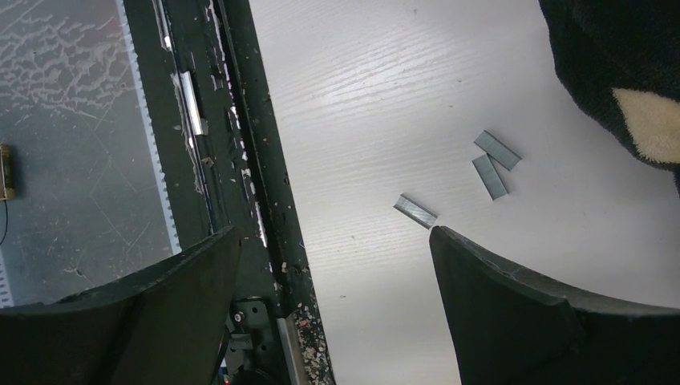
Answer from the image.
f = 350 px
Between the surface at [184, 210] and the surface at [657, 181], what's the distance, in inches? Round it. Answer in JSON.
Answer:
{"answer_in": 17}
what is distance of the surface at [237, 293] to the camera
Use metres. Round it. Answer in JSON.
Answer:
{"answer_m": 0.37}
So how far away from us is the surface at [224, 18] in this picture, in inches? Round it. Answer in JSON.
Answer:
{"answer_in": 14}
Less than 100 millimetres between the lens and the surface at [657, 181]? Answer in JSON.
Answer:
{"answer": false}
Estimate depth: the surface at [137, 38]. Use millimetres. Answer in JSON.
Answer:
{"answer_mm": 390}
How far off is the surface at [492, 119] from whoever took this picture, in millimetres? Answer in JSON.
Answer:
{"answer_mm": 273}
